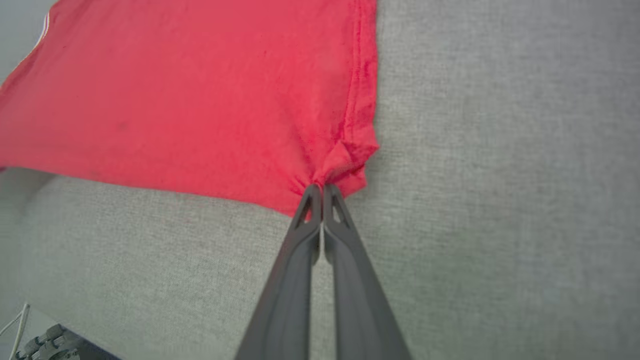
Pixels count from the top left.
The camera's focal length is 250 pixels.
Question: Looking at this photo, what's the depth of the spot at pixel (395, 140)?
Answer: 14.2cm

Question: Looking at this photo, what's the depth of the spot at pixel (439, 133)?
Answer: 13.8cm

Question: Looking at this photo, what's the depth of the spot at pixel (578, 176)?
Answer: 11.7cm

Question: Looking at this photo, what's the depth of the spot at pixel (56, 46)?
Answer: 26.0cm

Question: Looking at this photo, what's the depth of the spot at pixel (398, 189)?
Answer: 13.5cm

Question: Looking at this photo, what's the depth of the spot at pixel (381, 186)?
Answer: 13.7cm

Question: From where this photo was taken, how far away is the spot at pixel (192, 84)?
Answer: 19.0cm

